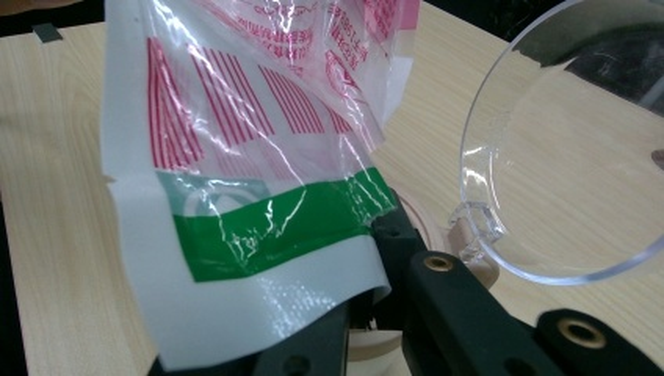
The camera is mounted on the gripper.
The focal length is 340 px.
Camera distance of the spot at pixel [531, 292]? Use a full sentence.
The spot at pixel [531, 292] has a depth from the camera of 22.7 centimetres.
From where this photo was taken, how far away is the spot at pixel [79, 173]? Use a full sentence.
The spot at pixel [79, 173] is at a depth of 26.4 centimetres.
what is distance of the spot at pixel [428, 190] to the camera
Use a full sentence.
The spot at pixel [428, 190] has a depth from the camera of 28.1 centimetres.
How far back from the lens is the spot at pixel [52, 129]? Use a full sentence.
Judging by eye, the spot at pixel [52, 129] is 29.4 centimetres from the camera.
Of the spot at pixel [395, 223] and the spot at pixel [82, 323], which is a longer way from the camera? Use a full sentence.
Depth comparison of the spot at pixel [395, 223] and the spot at pixel [82, 323]: the farther is the spot at pixel [82, 323].
